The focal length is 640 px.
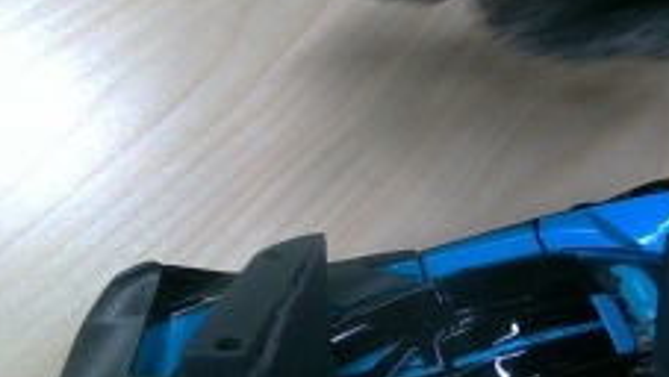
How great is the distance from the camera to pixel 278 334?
7.2cm

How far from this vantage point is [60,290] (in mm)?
156

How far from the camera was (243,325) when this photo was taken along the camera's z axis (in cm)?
7.2

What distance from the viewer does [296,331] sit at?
0.255ft

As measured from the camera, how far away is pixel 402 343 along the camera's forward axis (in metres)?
0.09

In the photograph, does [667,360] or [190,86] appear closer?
[667,360]

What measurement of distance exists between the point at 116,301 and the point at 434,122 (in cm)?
10.8

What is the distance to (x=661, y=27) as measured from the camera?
5.54 inches

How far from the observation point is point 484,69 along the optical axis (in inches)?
7.78

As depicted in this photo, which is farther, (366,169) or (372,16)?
(372,16)

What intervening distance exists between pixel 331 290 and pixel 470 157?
3.33 inches

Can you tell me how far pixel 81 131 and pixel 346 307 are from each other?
4.74 inches

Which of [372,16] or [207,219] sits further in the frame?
[372,16]

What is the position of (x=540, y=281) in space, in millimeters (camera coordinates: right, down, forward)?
(33, 15, 99)

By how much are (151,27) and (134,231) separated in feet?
0.27

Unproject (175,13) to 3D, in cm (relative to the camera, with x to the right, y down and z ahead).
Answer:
(-5.1, -5.7, 22.5)

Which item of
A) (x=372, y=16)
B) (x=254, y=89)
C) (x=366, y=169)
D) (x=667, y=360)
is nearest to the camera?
(x=667, y=360)

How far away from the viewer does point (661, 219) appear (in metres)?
0.11

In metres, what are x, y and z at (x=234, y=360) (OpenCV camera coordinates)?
(-0.010, 0.017, 0.065)

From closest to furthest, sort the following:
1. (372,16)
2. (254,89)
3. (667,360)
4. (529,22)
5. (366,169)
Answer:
(667,360)
(529,22)
(366,169)
(254,89)
(372,16)

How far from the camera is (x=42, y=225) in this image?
0.17 metres

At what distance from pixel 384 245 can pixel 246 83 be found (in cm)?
7.3

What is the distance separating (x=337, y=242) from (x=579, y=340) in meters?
0.08
